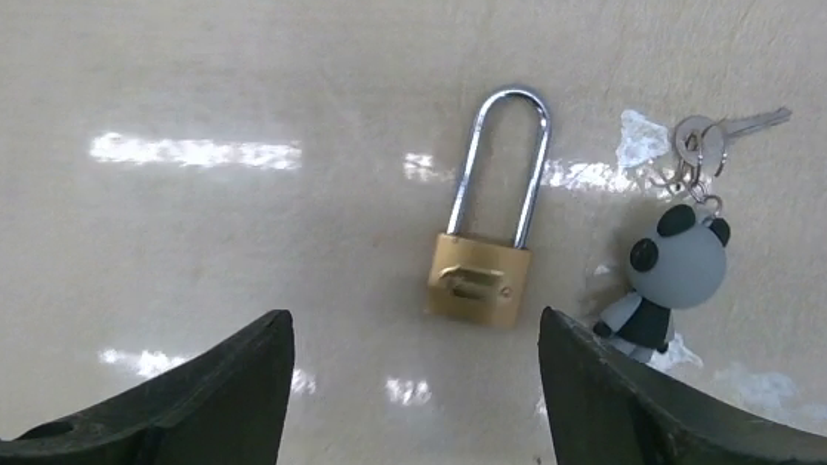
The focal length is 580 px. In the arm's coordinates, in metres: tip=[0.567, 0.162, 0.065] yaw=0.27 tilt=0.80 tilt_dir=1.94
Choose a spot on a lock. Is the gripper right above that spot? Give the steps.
Lock: pixel (478, 273)
Going straight down, the gripper lands at: (426, 299)
Gap right in the picture ~ 0.016 m
Gap up in the picture ~ 0.009 m
Picture right, in the arm's axes = (cos(yaw), sin(yaw)) = (cos(0.27), sin(0.27)) = (0.964, 0.267)
Picture up, in the arm's axes = (-sin(yaw), cos(yaw)) = (-0.267, 0.964)
Move = gap right * picture right + gap up * picture up = 0.016 * (0.964, 0.267) + 0.009 * (-0.267, 0.964) = (0.013, 0.013) m
New position = tip + move = (0.567, 0.162) + (0.013, 0.013) = (0.580, 0.175) m
Length of the move = sqrt(0.013**2 + 0.013**2) = 0.018 m
Lined up (within 0.02 m)? 0.018 < 0.02, so yes
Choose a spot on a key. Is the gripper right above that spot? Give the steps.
Key: pixel (725, 132)
Going straight down, the gripper lands at: (426, 299)
Gap right in the picture ~ 0.091 m
Gap up in the picture ~ 0.053 m
Picture right, in the arm's axes = (cos(yaw), sin(yaw)) = (cos(0.27), sin(0.27)) = (0.964, 0.267)
Picture up, in the arm's axes = (-sin(yaw), cos(yaw)) = (-0.267, 0.964)
Move = gap right * picture right + gap up * picture up = 0.091 * (0.964, 0.267) + 0.053 * (-0.267, 0.964) = (0.074, 0.075) m
New position = tip + move = (0.567, 0.162) + (0.074, 0.075) = (0.641, 0.237) m
Length of the move = sqrt(0.074**2 + 0.075**2) = 0.105 m
Lined up (within 0.02 m)? 0.105 >= 0.02, so no
